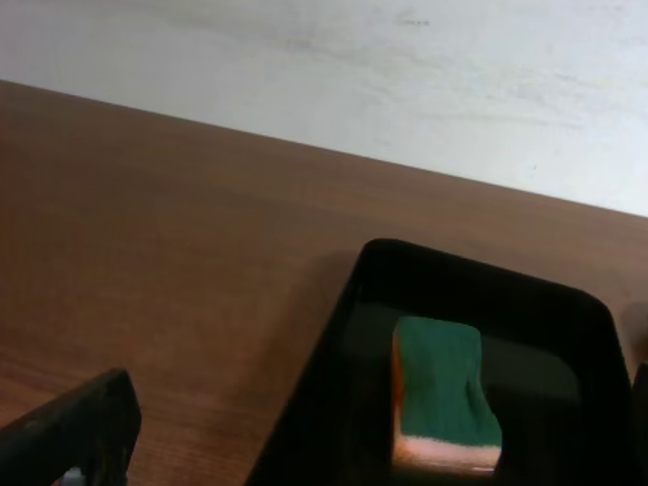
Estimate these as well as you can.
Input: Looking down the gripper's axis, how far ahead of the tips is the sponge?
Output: 14.9 cm
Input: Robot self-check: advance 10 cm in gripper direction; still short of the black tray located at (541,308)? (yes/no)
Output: Yes
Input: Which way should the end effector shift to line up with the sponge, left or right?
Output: Right
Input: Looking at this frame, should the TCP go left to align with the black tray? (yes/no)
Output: No
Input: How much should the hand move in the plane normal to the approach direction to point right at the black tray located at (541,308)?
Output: 11.5 cm to the right, then 15.6 cm down
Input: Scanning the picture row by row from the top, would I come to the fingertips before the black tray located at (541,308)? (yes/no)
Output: No
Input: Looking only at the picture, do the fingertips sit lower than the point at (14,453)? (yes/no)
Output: No
